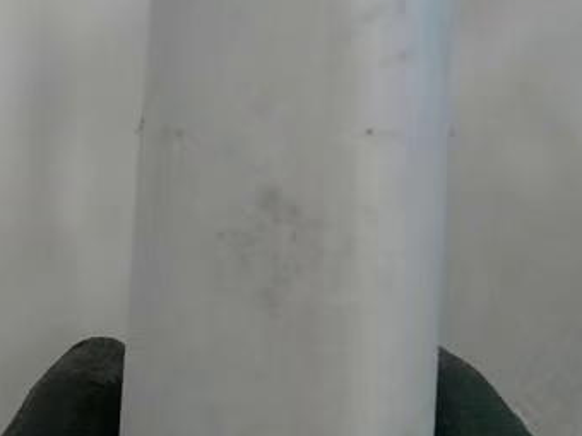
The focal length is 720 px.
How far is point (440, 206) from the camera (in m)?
0.064
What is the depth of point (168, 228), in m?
0.063
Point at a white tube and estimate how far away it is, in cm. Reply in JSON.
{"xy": [283, 354], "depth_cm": 5.8}
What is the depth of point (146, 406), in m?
0.065
